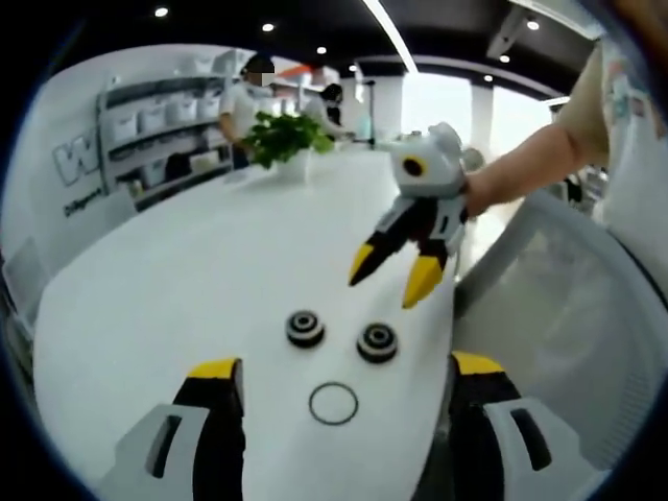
the small wheel at (305, 329), width
[A] 4.0cm
[B] 7.5cm
[C] 1.1cm
[D] 2.1cm

[A] 4.0cm

Need the farther of the leafy green plant and the small wheel at (305, 329) from the camera.
[A] the small wheel
[B] the leafy green plant

[B] the leafy green plant

